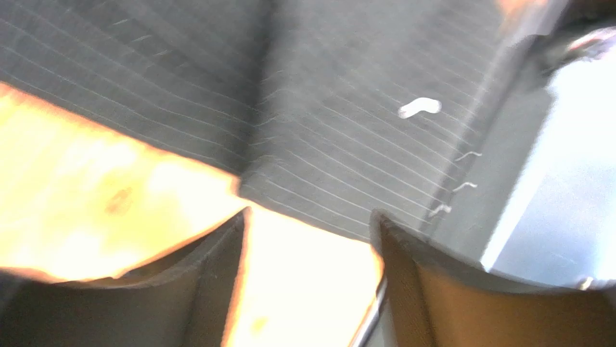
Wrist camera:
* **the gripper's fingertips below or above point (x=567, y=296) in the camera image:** above
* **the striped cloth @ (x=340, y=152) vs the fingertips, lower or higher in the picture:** higher
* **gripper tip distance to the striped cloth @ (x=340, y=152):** 0.15 m
